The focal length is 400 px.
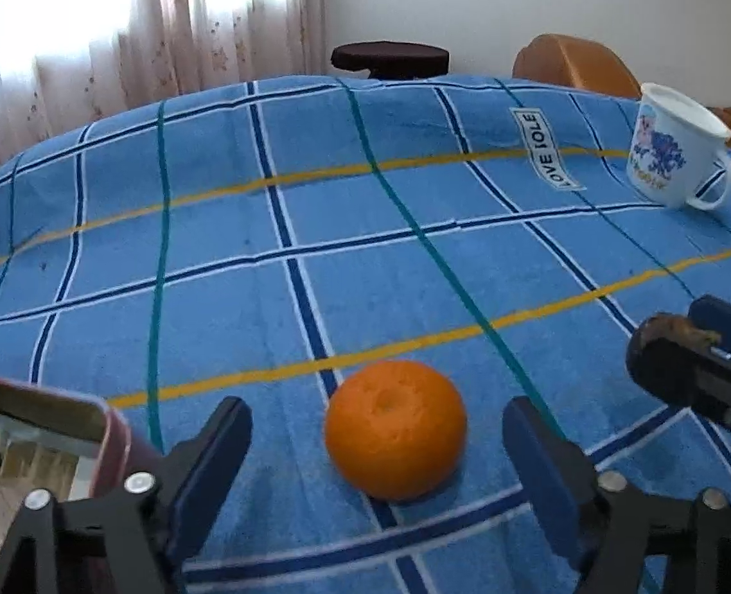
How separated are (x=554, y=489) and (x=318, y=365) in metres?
0.110

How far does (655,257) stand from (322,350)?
231 mm

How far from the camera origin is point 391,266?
0.208m

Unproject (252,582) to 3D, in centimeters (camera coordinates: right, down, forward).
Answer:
(-3.8, 9.3, 9.9)

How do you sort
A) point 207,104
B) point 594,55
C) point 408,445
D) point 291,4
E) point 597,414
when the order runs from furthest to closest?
1. point 291,4
2. point 594,55
3. point 207,104
4. point 597,414
5. point 408,445

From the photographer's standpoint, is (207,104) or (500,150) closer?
(207,104)

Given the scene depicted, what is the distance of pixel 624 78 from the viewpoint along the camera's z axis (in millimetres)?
929

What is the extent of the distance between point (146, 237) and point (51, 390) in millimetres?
157

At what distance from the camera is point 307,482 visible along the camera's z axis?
12.7 centimetres

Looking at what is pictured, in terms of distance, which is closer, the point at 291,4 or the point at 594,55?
the point at 594,55

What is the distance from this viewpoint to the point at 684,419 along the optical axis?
0.431 feet

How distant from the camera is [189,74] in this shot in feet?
3.680

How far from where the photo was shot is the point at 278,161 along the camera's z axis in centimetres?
26.9

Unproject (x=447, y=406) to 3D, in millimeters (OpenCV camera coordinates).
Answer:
(25, 34, 117)

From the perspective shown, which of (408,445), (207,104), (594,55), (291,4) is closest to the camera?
(408,445)

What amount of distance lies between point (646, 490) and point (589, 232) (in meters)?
0.178

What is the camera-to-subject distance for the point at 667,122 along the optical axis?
0.233 m

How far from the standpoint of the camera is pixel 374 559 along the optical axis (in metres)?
0.107

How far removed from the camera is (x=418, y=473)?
0.354 feet

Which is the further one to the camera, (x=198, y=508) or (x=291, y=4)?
(x=291, y=4)

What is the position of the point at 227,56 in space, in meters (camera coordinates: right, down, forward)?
(-0.570, -0.981, 1.318)

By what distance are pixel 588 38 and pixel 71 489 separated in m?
2.617

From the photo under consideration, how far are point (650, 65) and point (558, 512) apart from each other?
8.840 feet
